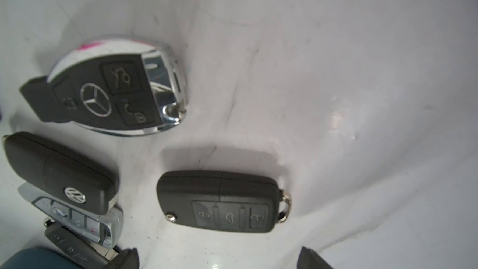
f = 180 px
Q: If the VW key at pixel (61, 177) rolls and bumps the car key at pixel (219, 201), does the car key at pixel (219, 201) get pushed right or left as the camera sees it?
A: Right.
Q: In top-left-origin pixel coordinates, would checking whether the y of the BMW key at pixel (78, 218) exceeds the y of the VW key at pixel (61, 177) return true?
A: Yes.
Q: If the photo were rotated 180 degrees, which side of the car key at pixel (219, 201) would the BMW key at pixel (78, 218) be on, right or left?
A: Right.
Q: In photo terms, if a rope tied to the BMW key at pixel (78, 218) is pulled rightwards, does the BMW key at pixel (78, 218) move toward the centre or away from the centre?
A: Toward the centre.
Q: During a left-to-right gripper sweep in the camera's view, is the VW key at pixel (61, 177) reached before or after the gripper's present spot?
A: Before.
